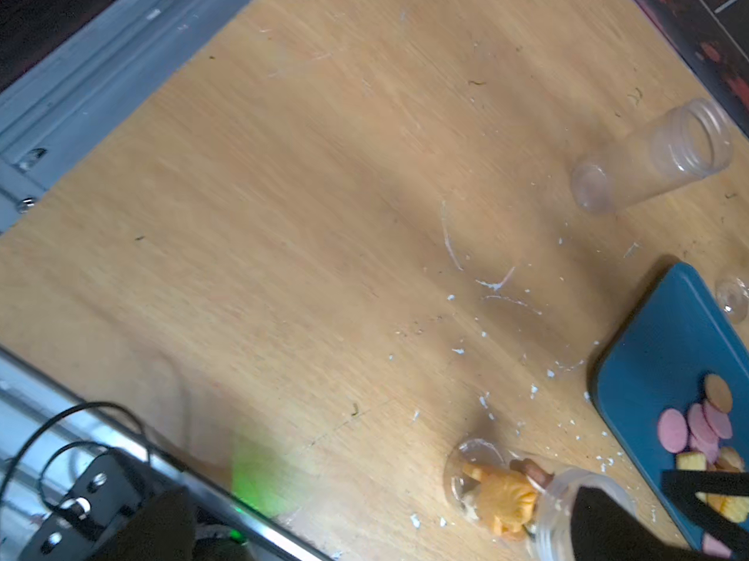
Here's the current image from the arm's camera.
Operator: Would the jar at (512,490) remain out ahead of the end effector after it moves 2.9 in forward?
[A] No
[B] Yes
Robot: [B]
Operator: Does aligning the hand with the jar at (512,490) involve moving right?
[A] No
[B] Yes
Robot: [B]
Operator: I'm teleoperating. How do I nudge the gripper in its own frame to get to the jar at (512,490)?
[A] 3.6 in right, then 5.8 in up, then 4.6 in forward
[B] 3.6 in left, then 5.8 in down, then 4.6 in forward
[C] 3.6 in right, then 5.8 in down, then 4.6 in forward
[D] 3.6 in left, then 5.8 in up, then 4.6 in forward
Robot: [C]
